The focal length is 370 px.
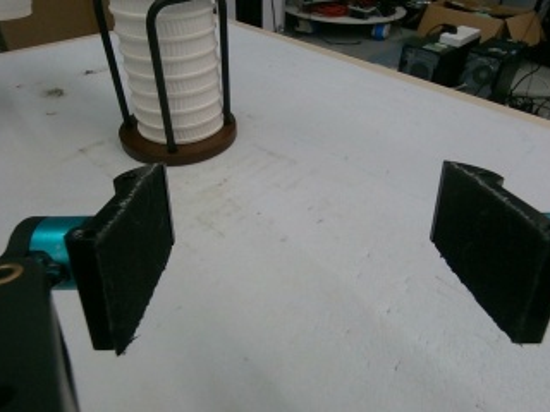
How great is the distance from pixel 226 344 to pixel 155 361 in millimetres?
35

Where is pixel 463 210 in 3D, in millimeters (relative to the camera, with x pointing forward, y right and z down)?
(100, 50, 1)

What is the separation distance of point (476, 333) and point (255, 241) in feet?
0.45

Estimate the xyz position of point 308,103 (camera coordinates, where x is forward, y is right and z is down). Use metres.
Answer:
(0.412, 0.037, -0.113)

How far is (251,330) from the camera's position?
19.8 centimetres

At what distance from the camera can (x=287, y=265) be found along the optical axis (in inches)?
9.20

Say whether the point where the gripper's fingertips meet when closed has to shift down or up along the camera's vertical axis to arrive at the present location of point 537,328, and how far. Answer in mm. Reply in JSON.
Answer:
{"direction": "down", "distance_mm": 20}

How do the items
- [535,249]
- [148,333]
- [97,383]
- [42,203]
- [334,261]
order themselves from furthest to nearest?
[42,203] > [334,261] > [148,333] > [97,383] > [535,249]

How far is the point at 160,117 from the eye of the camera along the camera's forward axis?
30.4 cm

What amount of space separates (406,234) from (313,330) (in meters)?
0.10

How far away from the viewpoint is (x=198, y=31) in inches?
10.95

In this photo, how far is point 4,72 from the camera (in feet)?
1.53

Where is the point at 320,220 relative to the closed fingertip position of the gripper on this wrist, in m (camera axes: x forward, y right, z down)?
(0.153, 0.024, 0.004)

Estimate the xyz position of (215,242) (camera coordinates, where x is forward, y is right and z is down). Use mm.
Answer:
(247, -39, 24)

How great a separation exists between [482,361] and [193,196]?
21.0cm

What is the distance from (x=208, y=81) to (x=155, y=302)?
0.609ft

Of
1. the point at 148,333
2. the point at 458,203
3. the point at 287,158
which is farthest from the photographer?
the point at 287,158

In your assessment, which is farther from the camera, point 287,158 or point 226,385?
point 287,158

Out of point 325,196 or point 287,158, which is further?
point 287,158

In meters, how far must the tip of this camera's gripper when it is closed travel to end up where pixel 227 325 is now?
0.11

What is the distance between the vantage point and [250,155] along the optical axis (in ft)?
1.08

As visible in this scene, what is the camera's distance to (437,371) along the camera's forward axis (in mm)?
182

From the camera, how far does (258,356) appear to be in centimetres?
18.7

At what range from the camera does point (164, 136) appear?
1.036ft

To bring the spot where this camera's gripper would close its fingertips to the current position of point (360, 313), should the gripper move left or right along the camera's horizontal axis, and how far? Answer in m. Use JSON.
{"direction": "right", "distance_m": 0.039}

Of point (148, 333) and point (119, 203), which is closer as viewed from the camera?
point (119, 203)

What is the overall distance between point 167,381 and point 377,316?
0.372 ft
